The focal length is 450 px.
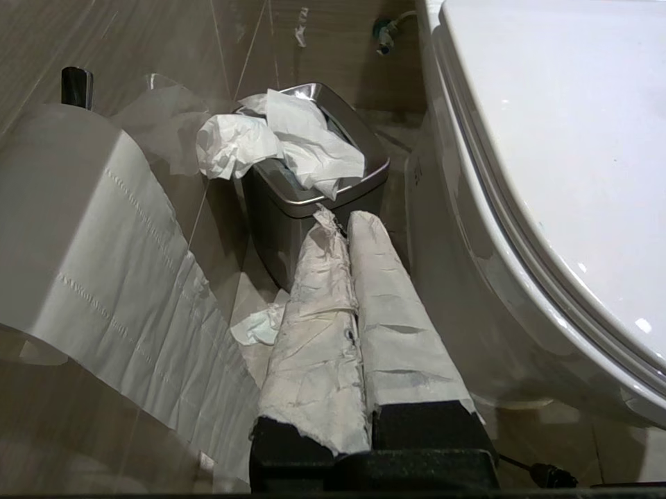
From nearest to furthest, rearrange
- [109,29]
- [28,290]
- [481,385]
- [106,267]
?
[28,290] → [106,267] → [109,29] → [481,385]

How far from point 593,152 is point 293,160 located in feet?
1.214

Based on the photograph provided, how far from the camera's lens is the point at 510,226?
0.402 metres

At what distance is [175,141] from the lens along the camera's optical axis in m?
0.496

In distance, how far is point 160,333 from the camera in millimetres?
261

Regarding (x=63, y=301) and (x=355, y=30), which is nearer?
(x=63, y=301)

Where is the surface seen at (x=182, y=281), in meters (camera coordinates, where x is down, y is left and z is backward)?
(0.020, 0.097, -0.283)

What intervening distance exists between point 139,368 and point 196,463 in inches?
20.24

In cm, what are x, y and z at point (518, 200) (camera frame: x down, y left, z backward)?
(-4.1, -15.6, -39.3)

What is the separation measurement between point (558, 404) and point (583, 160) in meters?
0.503

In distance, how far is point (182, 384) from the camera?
12.22 inches

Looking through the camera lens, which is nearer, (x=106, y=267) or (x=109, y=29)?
(x=106, y=267)

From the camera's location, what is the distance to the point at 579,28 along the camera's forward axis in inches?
20.52

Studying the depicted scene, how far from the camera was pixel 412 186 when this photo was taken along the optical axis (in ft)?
3.011

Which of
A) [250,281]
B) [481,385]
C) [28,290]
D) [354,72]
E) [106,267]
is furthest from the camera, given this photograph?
[354,72]

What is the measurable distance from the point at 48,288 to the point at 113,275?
0.039m

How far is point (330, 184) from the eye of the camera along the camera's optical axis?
0.591m

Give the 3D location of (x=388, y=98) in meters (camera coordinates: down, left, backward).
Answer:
(-0.375, -0.132, -1.130)

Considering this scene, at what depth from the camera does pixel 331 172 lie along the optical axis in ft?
2.012

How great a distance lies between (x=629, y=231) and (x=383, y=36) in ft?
2.398

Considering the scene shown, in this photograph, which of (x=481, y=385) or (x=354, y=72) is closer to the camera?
(x=481, y=385)

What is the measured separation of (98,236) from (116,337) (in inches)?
2.04

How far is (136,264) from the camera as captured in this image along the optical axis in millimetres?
219
